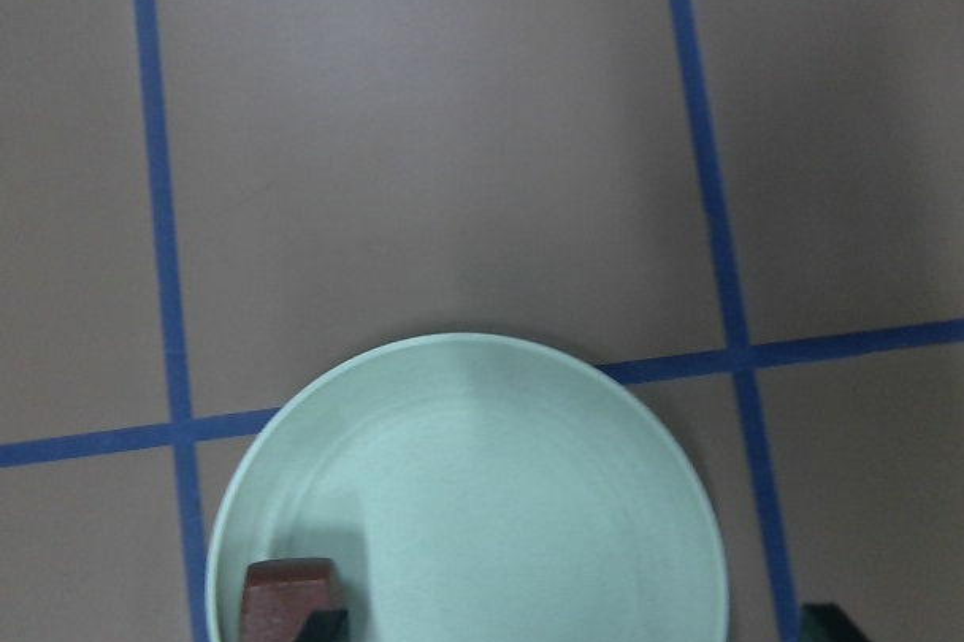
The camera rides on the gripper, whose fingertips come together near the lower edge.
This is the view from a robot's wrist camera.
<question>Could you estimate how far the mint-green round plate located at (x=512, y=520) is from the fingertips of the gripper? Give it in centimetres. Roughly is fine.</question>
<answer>14 centimetres</answer>
